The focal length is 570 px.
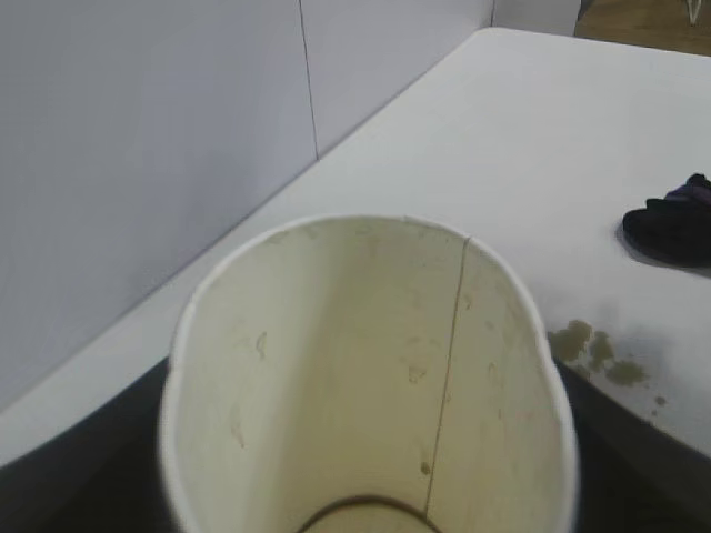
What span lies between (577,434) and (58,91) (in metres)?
0.334

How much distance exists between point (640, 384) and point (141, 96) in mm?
369

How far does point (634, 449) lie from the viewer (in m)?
0.080

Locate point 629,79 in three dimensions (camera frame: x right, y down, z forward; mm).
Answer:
(308, -199, 665)

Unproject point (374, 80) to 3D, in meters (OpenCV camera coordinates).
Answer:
(0.013, -0.181, 0.608)

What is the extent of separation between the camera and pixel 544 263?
451 mm

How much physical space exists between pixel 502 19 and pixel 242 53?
561 mm

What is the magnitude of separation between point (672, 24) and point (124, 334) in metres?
2.522

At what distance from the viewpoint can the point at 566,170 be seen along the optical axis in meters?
0.538

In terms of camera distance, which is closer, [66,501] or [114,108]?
[66,501]

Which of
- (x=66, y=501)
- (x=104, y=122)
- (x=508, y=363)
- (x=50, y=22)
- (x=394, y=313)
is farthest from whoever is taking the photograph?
(x=104, y=122)

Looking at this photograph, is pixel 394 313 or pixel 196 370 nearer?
pixel 196 370

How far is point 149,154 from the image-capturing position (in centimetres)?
39.4

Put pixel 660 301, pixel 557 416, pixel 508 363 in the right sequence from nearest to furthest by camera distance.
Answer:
pixel 557 416, pixel 508 363, pixel 660 301

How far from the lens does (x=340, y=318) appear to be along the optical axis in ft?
0.516

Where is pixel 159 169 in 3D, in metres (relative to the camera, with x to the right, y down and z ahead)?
(-0.143, -0.058, 0.405)

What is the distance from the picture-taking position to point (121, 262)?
1.330 feet

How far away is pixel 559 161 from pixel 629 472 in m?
0.512

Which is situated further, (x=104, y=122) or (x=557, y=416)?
(x=104, y=122)

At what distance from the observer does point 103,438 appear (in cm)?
8.3

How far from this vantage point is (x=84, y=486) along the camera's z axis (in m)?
0.071

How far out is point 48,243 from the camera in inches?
13.86

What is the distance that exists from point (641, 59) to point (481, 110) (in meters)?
0.234
